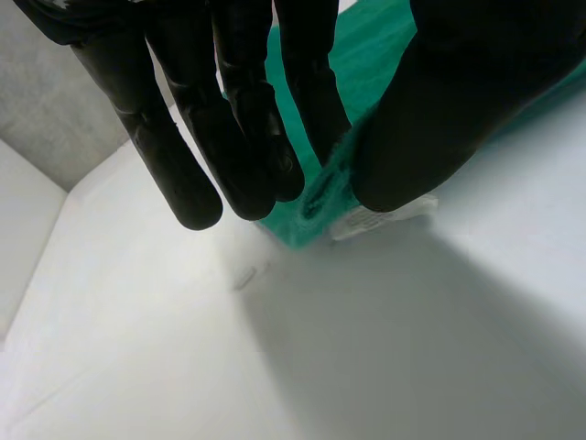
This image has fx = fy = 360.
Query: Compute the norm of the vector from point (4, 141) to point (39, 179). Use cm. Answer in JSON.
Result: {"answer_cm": 8.3}
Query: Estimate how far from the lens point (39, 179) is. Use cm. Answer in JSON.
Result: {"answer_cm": 61.8}
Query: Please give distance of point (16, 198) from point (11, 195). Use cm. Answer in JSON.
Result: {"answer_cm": 0.8}
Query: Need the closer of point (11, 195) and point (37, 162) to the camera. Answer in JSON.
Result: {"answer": "point (11, 195)"}
